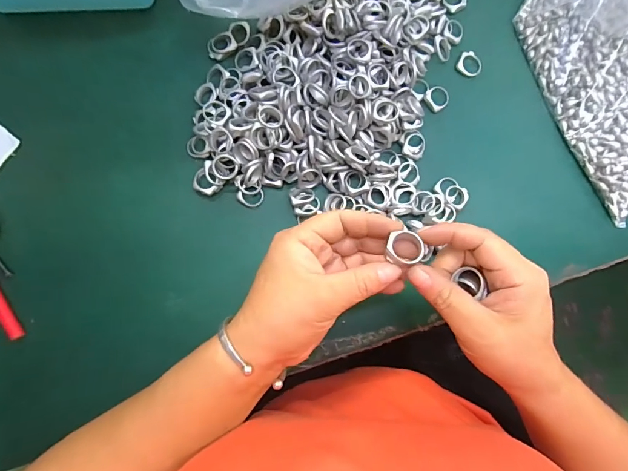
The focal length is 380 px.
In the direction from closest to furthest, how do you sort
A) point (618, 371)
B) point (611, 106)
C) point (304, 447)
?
point (304, 447), point (611, 106), point (618, 371)

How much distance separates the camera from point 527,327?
21.3 centimetres

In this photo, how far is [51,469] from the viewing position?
9.29 inches

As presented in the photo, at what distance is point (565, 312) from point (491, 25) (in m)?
0.90

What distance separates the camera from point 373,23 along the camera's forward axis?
1.068ft

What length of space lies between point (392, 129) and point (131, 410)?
281 millimetres

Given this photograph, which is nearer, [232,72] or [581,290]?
[232,72]

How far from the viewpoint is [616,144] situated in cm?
32.0

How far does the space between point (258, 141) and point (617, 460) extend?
336mm

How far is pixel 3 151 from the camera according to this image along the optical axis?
1.150 feet

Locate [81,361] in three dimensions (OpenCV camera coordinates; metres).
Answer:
(-0.194, 0.105, 0.334)

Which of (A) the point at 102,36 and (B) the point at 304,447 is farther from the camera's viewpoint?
(A) the point at 102,36

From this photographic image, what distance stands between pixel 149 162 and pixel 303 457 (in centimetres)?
26.7

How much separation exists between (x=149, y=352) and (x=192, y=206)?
0.13 meters

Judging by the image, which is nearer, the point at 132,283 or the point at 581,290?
the point at 132,283

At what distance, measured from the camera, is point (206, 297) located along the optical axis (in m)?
0.34

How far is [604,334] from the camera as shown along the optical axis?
3.108ft

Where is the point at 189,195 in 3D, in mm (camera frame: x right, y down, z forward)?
(-108, -35, 340)

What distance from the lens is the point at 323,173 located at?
33.3cm

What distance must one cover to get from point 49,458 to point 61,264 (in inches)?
6.22

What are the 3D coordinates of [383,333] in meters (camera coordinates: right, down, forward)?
(0.060, 0.084, 0.321)

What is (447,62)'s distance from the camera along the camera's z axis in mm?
354

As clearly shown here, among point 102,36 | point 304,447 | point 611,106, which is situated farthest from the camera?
point 102,36
